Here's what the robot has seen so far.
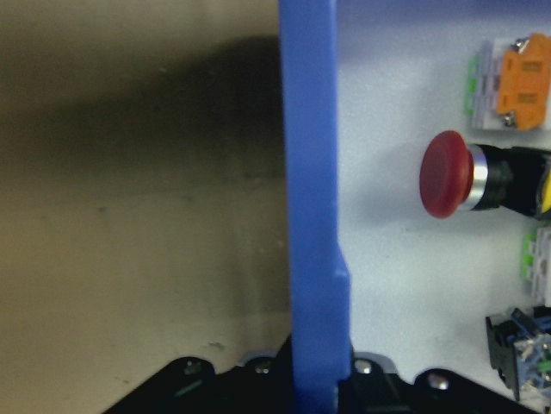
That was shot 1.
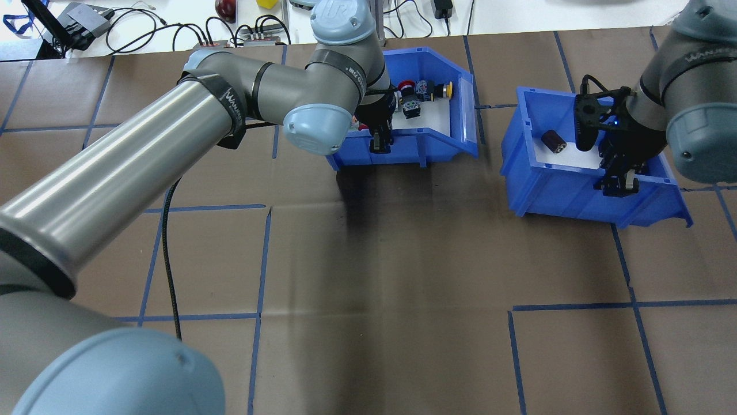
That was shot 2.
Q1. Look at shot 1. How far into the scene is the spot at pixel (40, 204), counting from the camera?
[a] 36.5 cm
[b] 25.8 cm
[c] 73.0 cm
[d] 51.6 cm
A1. [b]

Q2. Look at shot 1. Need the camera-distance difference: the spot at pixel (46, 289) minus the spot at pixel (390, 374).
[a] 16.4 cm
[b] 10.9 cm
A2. [a]

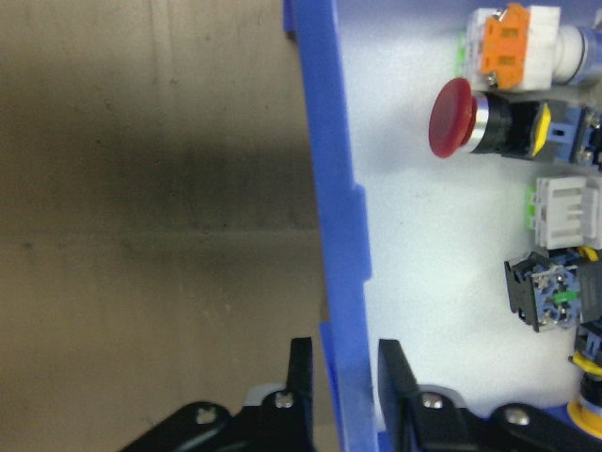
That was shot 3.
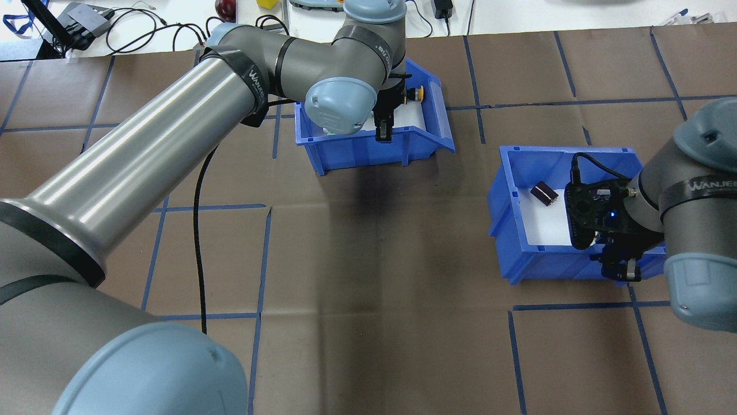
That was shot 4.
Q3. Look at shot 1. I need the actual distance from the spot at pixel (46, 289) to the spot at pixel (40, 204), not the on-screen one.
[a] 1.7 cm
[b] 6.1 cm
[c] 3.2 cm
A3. [b]

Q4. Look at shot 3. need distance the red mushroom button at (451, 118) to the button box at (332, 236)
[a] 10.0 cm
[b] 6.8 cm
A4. [a]

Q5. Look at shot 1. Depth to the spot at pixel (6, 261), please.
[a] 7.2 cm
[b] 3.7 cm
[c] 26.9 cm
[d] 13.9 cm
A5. [c]

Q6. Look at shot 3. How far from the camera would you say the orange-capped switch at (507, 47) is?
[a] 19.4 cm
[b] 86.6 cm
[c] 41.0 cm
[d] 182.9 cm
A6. [a]

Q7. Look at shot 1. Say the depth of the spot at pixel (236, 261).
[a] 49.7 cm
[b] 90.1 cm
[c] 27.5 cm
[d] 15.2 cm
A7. [c]

